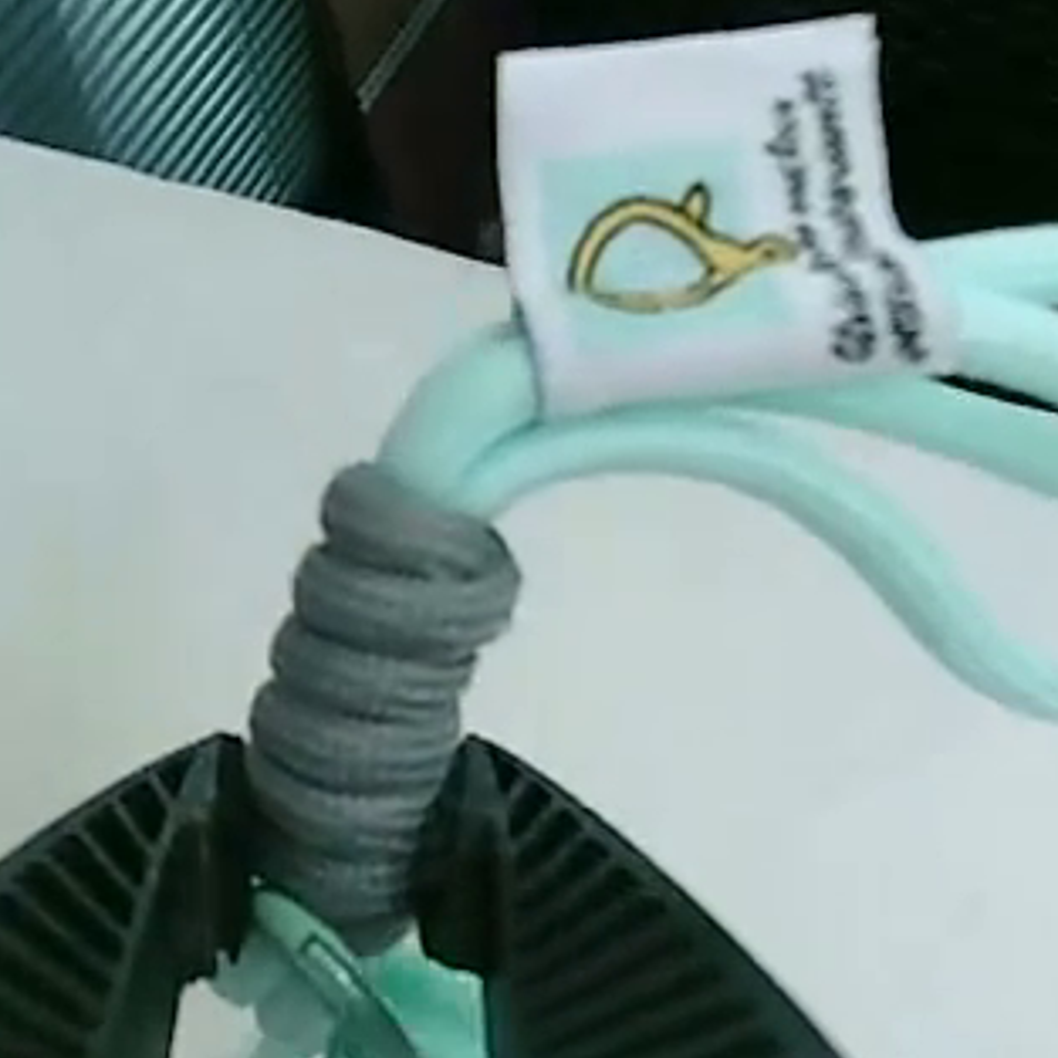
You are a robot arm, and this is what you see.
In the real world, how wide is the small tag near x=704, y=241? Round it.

1 inch.

